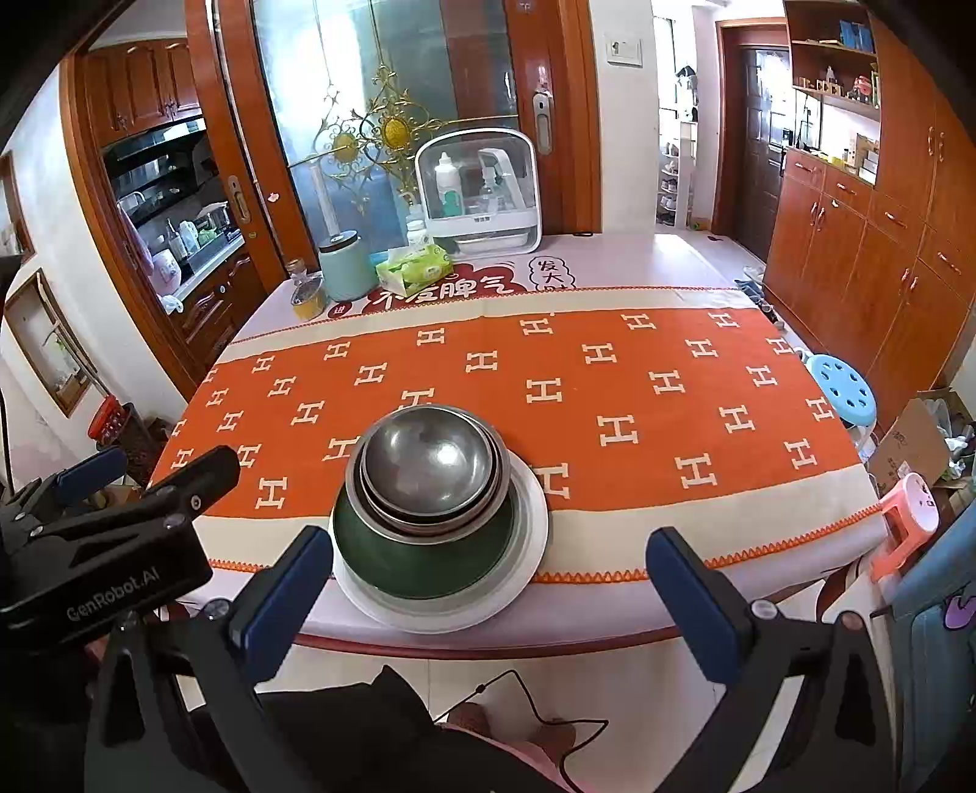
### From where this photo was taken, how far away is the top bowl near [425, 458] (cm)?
32.0

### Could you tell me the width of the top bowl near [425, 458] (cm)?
11.3

